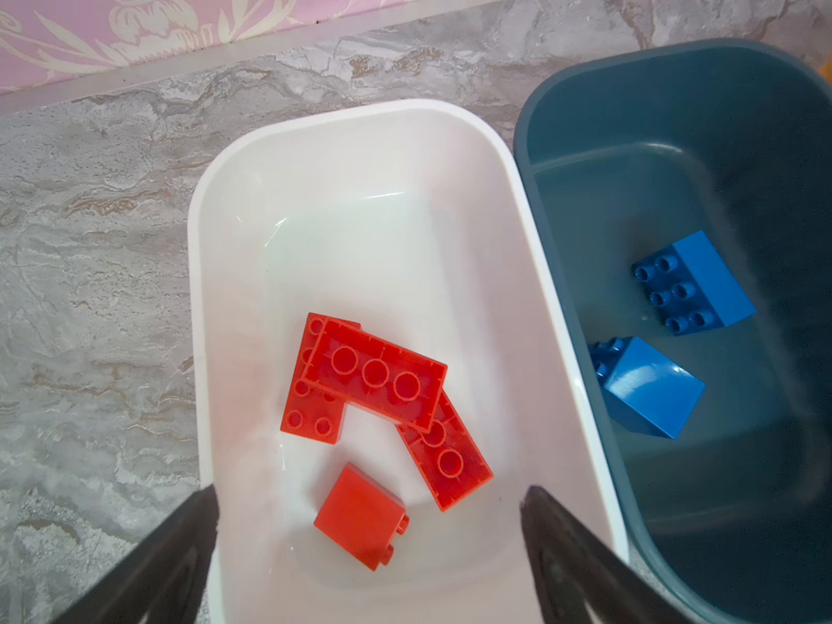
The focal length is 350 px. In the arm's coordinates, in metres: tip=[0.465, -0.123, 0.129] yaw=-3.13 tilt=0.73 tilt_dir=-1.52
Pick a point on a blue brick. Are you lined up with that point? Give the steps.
Blue brick: at (697, 295)
Spot straight below the gripper: (371, 455)
Offset right in the image ≈ 0.176 m
Offset up in the image ≈ 0.079 m
Image right, in the arm's axes = (cos(yaw), sin(yaw)) = (cos(-3.13), sin(-3.13)) = (-1.000, -0.012)
Image up, in the arm's axes = (-sin(yaw), cos(yaw)) = (0.012, -1.000)
Move = offset right · image right + offset up · image up = 0.176 · (-1.000, -0.012) + 0.079 · (0.012, -1.000) = (-0.175, -0.081) m
New position = tip + move = (0.465, -0.123) + (-0.175, -0.081) = (0.290, -0.204) m
Length of the move = √((-0.175)² + (-0.081)²) = 0.193 m
Lined up (within 0.02 m)? 0.193 ≥ 0.02, so no
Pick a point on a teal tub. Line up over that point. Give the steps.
Teal tub: at (669, 141)
Spot straight below the gripper: (371, 455)
Offset right in the image ≈ 0.199 m
Offset up in the image ≈ 0.184 m
Image right, in the arm's axes = (cos(yaw), sin(yaw)) = (cos(-3.13), sin(-3.13)) = (-1.000, -0.012)
Image up, in the arm's axes = (-sin(yaw), cos(yaw)) = (0.012, -1.000)
Move = offset right · image right + offset up · image up = 0.199 · (-1.000, -0.012) + 0.184 · (0.012, -1.000) = (-0.197, -0.186) m
New position = tip + move = (0.465, -0.123) + (-0.197, -0.186) = (0.268, -0.309) m
Length of the move = √((-0.197)² + (-0.186)²) = 0.271 m
Lined up to begin with (within 0.02 m)? 0.271 ≥ 0.02, so no
